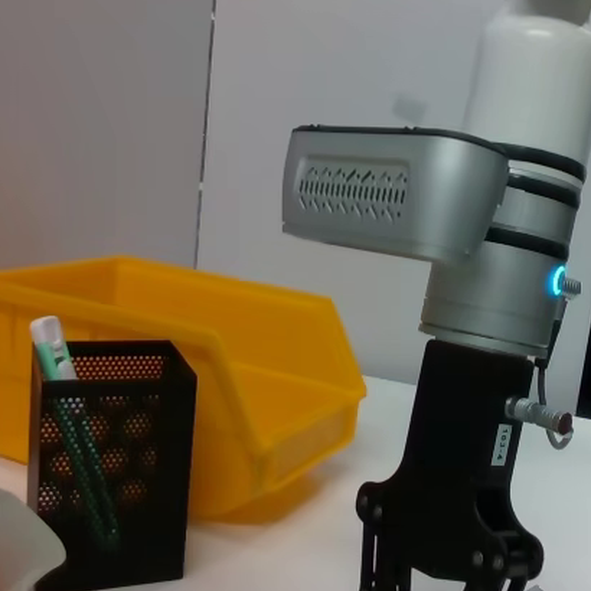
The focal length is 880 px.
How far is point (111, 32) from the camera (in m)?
0.699
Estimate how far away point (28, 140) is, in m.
0.626
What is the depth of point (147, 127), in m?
0.771
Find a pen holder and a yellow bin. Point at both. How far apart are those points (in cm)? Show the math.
Pen holder: pixel (111, 433), depth ~ 42.3 cm
Yellow bin: pixel (281, 394), depth ~ 61.6 cm
Offset in the image plane ~ 5.2 cm
Depth offset = 61.6 - 42.3 = 19.3 cm
Total distance = sqrt(offset in the image plane**2 + depth offset**2) = sqrt(5.2**2 + 19.3**2) = 20.0 cm
